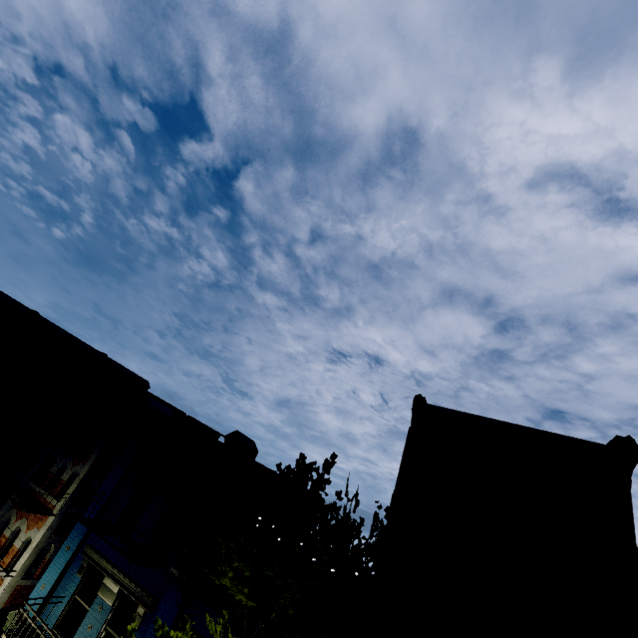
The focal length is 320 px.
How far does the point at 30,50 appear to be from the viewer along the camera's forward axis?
7794 centimetres

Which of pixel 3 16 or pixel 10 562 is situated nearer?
pixel 10 562

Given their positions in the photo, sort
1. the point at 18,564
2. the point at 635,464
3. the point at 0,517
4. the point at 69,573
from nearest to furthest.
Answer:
the point at 635,464 < the point at 69,573 < the point at 18,564 < the point at 0,517

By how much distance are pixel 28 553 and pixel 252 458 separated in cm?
926

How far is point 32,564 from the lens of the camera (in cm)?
1230

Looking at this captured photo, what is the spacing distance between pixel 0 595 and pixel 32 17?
385 feet

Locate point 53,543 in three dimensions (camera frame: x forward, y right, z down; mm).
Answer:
(12680, -10560, 8935)

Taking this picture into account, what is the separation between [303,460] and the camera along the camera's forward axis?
19.2ft

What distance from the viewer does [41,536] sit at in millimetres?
12180

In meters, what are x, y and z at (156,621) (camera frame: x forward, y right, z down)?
(6.09, -3.11, 5.78)

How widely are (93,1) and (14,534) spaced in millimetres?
117669

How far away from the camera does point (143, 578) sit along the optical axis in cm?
1012

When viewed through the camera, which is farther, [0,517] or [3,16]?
[3,16]

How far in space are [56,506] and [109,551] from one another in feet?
12.3

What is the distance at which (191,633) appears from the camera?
6852 mm

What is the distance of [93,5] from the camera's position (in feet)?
260

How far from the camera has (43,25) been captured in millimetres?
76812

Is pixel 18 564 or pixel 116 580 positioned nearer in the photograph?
pixel 116 580

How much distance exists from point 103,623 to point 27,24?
119864 millimetres

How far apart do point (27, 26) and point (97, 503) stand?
117 meters

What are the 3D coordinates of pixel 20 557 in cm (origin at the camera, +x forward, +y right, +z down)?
(1231, -1152, 922)

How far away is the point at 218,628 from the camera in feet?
21.6

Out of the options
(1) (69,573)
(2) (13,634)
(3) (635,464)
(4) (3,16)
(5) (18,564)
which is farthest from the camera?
(4) (3,16)
